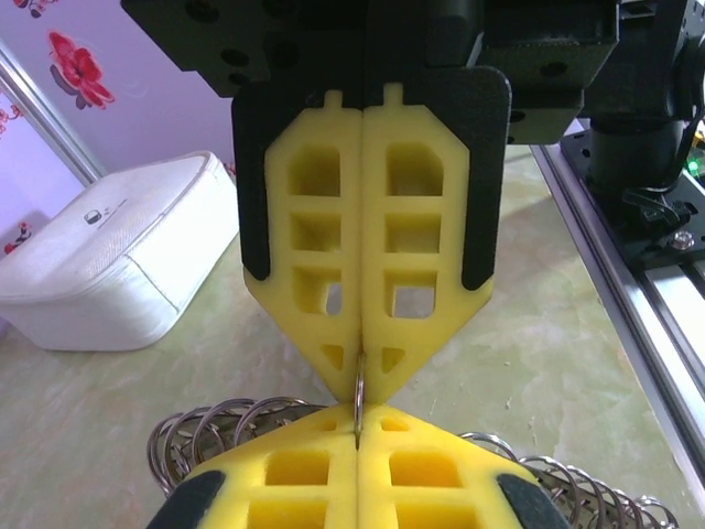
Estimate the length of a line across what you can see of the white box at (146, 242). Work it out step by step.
Actual span ≈ 29.2 cm
Opposite edges: (32, 340), (227, 175)
Span in pixels = √((227 - 32)² + (340 - 175)²) = 255 px
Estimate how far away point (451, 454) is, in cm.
7.0
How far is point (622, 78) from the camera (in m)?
0.280
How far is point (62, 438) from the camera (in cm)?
38.6
